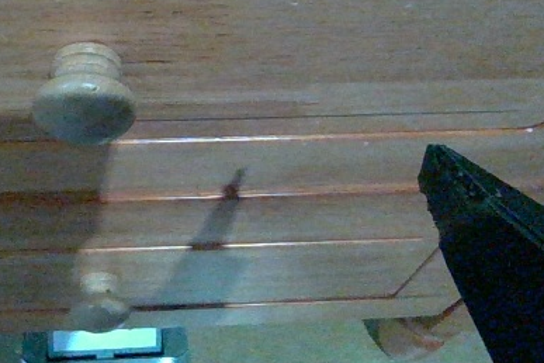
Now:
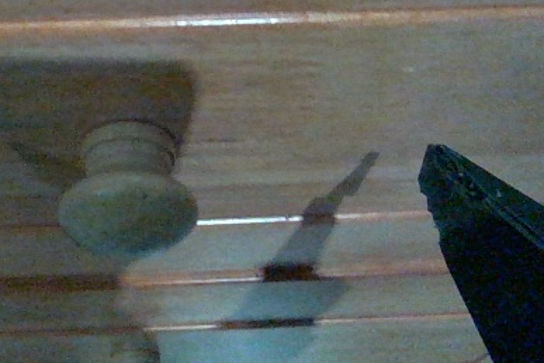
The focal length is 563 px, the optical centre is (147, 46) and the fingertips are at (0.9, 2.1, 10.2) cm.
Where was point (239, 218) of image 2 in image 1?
[177, 136]
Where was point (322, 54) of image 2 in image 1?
out of view
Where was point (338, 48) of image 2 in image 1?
out of view
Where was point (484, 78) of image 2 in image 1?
[350, 12]
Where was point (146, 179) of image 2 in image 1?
[96, 78]
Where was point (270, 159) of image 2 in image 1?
[197, 79]
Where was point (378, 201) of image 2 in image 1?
[290, 124]
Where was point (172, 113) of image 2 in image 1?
[119, 36]
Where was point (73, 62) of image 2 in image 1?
out of view
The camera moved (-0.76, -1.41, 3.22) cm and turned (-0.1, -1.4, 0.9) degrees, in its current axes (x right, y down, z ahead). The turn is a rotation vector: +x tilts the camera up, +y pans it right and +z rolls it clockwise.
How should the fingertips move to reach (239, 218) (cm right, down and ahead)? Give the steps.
Same point in image 1: (177, 136)
Lens distortion: small
Without the rotation = (177, 136) rotated by (0.1, 1.4, -0.9) degrees = (192, 135)
Disparity in y = 135 - 218 = -83 px
Pixels from centre = 135 - 46 = 89 px
Depth = (focal length * move down - pixels from centre * move ahead) / disparity = (563 * (-1.41) - 89 * 3.22) / (-83) = (-793.83 - 286.58) / (-83) = -1080.41 / (-83) = 13.0 cm
Right of the camera = (x - centre x) * depth / focal length = (239 - 147) * 13.0 / 563 = 2.1 cm
Down from the camera = (y - centre y) * depth / focal length = (218 - 46) * 13.0 / 563 = 4.0 cm
Offset = (right, down, depth) - fingertips = (2.1, 4.0, 13.0) - (0.9, 2.1, 10.2) = (1.2, 1.9, 2.8) cm
Would the fingertips close on that exact spot? no
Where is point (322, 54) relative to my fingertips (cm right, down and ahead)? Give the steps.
Same point in image 1: out of view, so can't triangulate
Depth by eye ~ 8.9 cm
Right of the camera = (x - centre x) * depth / focal length = (322 - 147) * 8.9 / 563 = 2.8 cm
Down from the camera = (y - centre y) * depth / focal length = (54 - 46) * 8.9 / 563 = 0.1 cm
Offset = (right, down, depth) - fingertips = (2.8, 0.1, 8.9) - (0.9, 2.1, 10.2) = (1.9, -2.0, -1.3) cm
Would the fingertips close on that exact spot? no
